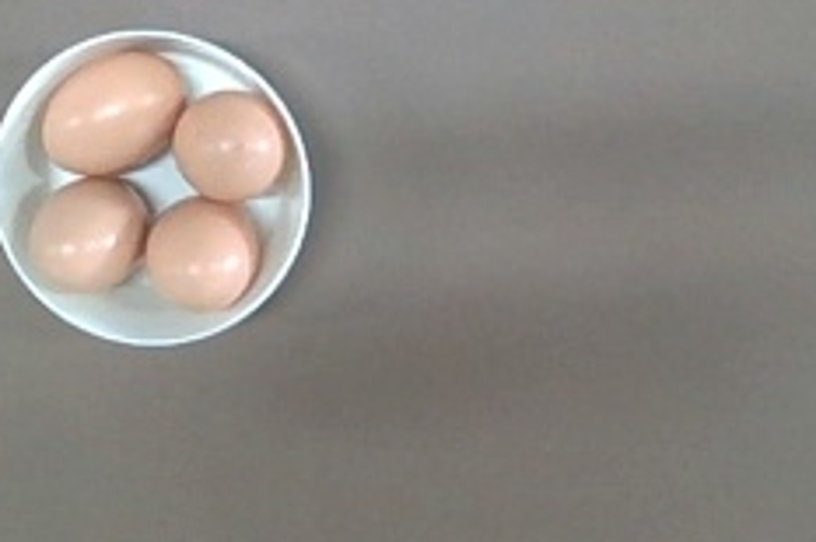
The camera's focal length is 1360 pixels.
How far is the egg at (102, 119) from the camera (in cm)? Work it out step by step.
True size ≈ 5.7 cm
Opposite edges: (45, 148), (180, 81)
Size in pixels = √((180 - 45)² + (148 - 81)²) = 151 px
Depth = focal length × true size / size in pixels = 1360 × 5.7 / 151 = 51.3 cm
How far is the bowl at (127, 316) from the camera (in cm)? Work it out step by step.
True size ≈ 11.8 cm
Opposite edges: (150, 33), (150, 344)
Size in pixels = 344 - 33 = 311 px
Depth = focal length × true size / size in pixels = 1360 × 11.8 / 311 = 51.6 cm
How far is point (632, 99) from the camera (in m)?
0.537
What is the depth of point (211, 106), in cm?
50.4
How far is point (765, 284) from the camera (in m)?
0.546
